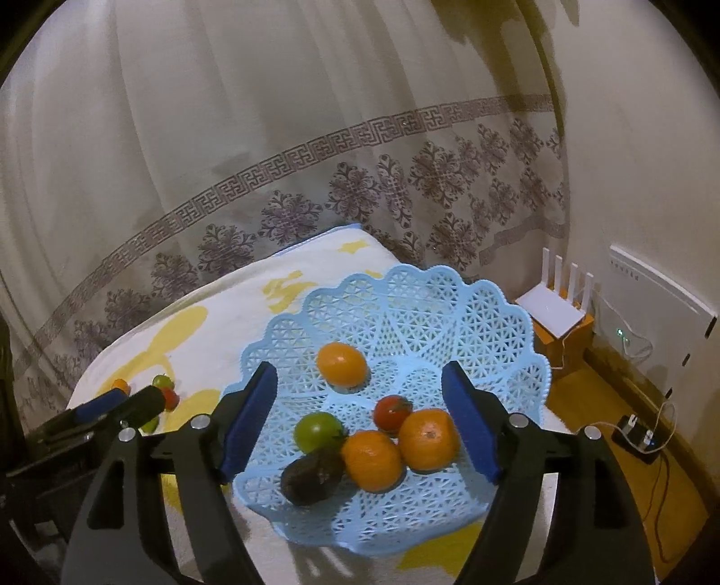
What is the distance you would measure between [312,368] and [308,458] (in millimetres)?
103

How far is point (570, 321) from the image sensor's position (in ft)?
2.200

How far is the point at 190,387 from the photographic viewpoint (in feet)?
0.963

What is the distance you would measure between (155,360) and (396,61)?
69.9cm

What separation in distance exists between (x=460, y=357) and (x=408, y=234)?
384 mm

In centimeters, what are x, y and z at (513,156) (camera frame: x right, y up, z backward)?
(45.7, 40.4, -64.0)

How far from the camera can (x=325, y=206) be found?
57.8cm

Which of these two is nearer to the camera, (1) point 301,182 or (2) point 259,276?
(2) point 259,276

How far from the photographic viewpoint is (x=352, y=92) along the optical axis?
41.0cm

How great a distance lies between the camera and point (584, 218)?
1.979 feet

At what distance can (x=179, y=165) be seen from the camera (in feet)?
1.425

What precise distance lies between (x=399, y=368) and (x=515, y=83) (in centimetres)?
81.3

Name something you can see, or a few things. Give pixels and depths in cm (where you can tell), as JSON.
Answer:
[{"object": "red tomato", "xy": [392, 412], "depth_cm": 16.4}, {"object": "light blue lattice basket", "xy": [405, 297], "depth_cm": 24.0}, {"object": "dark fruit", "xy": [311, 477], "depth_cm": 12.1}, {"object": "green tomato", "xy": [317, 432], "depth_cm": 16.3}, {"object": "white wall panel", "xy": [662, 311]}, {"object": "plugged power strip", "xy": [639, 432]}]

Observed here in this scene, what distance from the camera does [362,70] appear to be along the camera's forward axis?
15.02 inches

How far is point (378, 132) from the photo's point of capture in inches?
17.06

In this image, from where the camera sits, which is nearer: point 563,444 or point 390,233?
point 563,444

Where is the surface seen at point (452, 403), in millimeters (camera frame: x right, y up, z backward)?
(39, -45, -103)

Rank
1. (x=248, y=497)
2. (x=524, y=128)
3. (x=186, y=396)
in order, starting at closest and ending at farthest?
(x=248, y=497) → (x=186, y=396) → (x=524, y=128)
